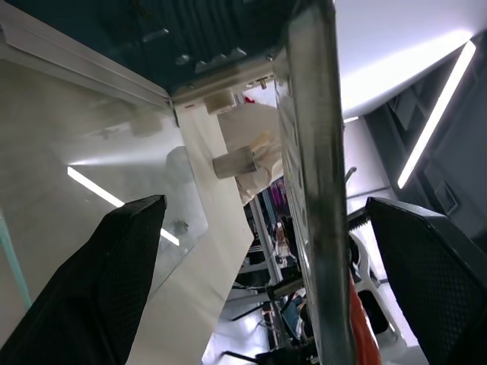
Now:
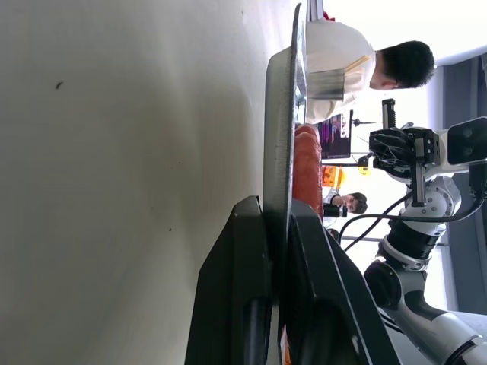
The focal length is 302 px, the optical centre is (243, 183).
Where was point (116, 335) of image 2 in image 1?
out of view
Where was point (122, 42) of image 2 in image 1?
out of view
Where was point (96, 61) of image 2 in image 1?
out of view
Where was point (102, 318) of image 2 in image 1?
out of view
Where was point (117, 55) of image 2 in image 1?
out of view
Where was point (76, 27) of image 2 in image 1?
out of view
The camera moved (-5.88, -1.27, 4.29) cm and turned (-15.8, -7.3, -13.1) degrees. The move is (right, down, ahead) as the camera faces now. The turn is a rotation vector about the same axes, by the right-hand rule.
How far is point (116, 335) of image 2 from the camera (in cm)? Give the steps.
Same point in image 1: out of view, so can't triangulate
Depth by eye ≈ 8.7 cm
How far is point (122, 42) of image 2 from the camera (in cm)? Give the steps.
Same point in image 1: out of view, so can't triangulate
Depth by eye ≈ 8.5 cm
